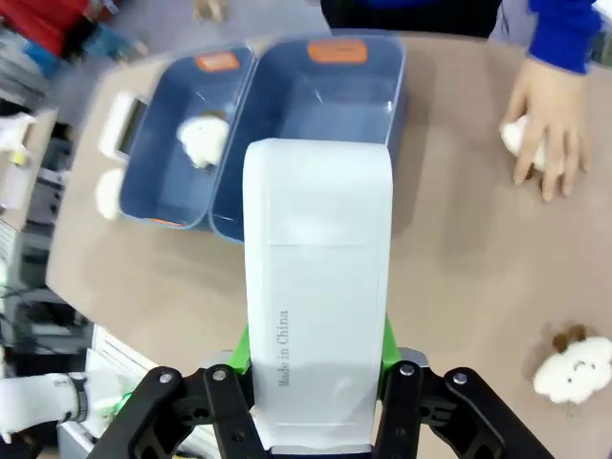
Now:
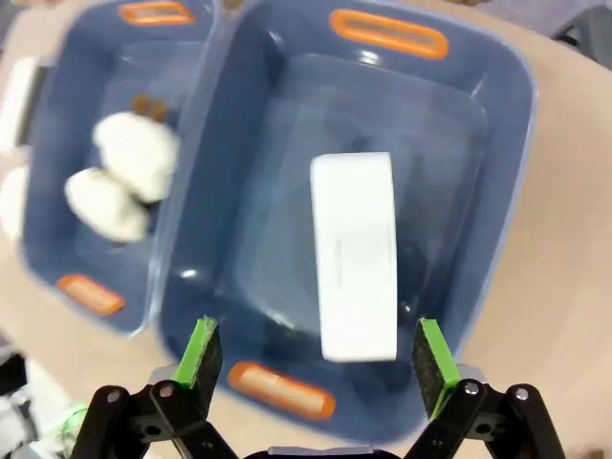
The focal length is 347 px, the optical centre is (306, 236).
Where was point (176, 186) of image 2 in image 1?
[231, 134]
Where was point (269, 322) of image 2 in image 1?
hidden
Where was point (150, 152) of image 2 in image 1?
[216, 134]
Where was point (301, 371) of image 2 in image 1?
hidden
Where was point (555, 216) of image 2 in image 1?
[466, 139]
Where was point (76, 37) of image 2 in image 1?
[168, 77]
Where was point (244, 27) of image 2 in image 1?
[264, 60]
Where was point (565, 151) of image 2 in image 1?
[467, 100]
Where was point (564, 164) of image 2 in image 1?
[467, 108]
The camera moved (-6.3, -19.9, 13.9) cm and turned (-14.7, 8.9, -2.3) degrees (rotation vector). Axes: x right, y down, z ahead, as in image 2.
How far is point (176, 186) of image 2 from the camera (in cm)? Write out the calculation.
In image 1: (231, 134)
Lens distortion: too large to triangulate
Estimated depth ≈ 21.3 cm
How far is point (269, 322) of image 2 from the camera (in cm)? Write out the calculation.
In image 1: hidden, so can't triangulate
Estimated depth ≈ 30.0 cm
